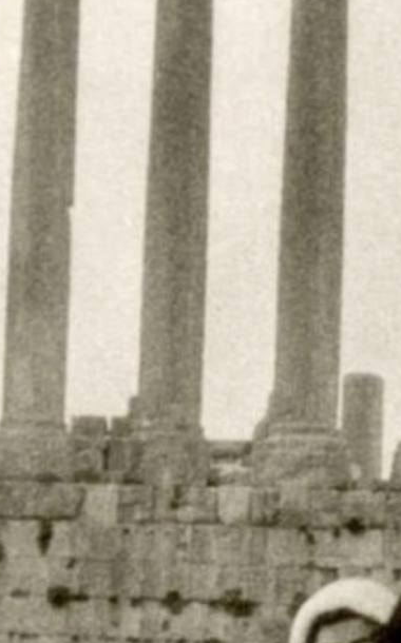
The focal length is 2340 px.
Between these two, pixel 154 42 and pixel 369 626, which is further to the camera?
pixel 154 42

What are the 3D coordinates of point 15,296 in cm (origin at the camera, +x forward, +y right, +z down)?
(2474, -196, -26)

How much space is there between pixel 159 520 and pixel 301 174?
421 centimetres

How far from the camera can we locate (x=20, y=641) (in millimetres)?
22642

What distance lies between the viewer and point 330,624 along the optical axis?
327 cm

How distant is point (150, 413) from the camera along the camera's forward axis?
24.0 m

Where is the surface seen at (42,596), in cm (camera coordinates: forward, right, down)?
(2264, -153, 267)

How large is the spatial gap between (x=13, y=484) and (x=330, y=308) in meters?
3.85

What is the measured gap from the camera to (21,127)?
81.6 feet

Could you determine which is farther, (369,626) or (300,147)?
(300,147)

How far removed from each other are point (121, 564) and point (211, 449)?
3163 mm

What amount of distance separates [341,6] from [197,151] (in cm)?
214

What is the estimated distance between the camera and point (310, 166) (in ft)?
80.1

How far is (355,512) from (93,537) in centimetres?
254

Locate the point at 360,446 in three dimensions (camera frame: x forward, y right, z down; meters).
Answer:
(29.20, 2.00, 1.56)

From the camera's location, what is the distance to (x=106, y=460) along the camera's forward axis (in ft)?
78.0

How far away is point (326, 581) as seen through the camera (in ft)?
70.4

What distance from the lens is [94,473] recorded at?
2328cm

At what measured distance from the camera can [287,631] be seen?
873 inches

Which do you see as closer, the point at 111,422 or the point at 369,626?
the point at 369,626

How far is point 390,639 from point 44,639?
1988cm
